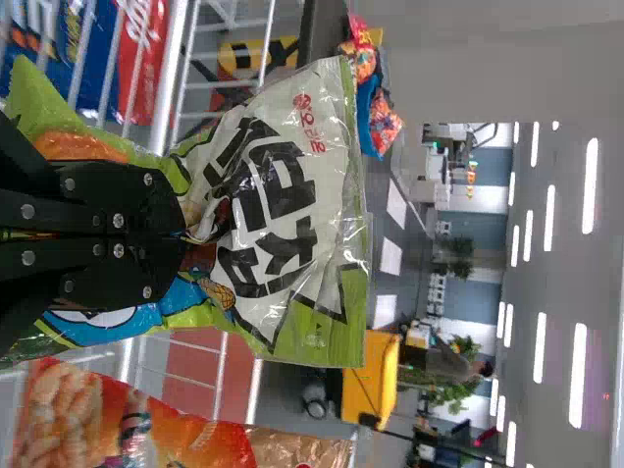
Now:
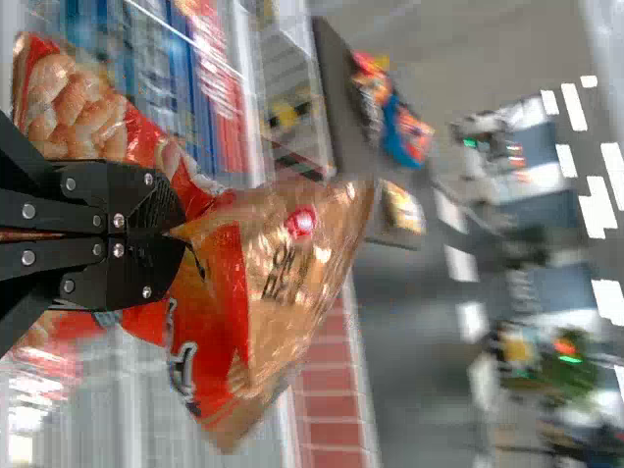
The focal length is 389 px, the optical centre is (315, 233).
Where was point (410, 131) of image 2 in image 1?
[380, 120]
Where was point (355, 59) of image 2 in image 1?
[350, 22]
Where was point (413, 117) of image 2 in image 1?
[388, 106]
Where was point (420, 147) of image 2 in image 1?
[385, 138]
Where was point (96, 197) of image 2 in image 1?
on the gripper
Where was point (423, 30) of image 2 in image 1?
[427, 17]
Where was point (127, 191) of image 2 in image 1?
on the gripper
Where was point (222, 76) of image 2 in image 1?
out of view
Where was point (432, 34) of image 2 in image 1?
[434, 25]
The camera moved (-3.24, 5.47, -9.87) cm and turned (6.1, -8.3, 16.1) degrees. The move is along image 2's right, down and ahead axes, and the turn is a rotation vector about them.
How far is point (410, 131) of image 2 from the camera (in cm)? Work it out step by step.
In image 1: (380, 120)
Lens distortion: small
Corrected for the turn = (380, 120) rotated by (-6.1, 8.3, -16.1) degrees = (408, 139)
Parallax in y = 139 − 131 = 8 px, too small to triangulate
Depth by eye ≈ 157.1 cm
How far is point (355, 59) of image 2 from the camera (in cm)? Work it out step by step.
In image 1: (350, 22)
Lens distortion: small
Corrected for the turn = (350, 22) rotated by (-6.1, 8.3, -16.1) degrees = (351, 61)
Parallax in x = 351 − 355 = -4 px, too small to triangulate
Depth by eye ≈ 145.1 cm
